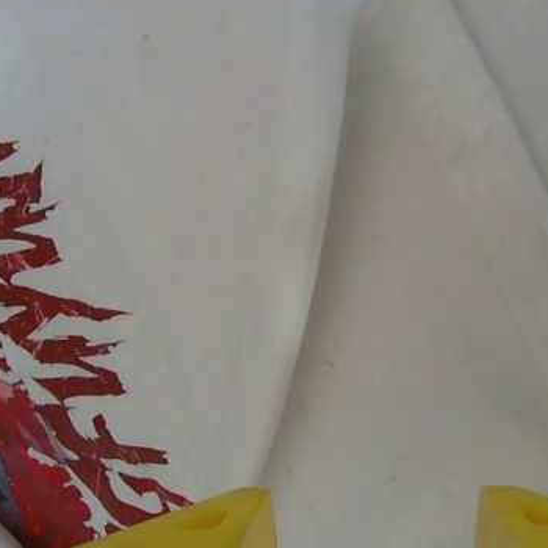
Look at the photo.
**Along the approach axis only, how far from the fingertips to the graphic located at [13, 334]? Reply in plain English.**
Projected onto the approach axis, the distance from the fingertips to the graphic located at [13, 334] comes to 131 mm.

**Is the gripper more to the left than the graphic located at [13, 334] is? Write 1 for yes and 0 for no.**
0

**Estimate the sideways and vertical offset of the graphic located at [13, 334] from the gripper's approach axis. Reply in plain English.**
In the gripper's frame, pointing the fingers straight at the graphic located at [13, 334] calls for a shift of 134 mm left and 45 mm down.

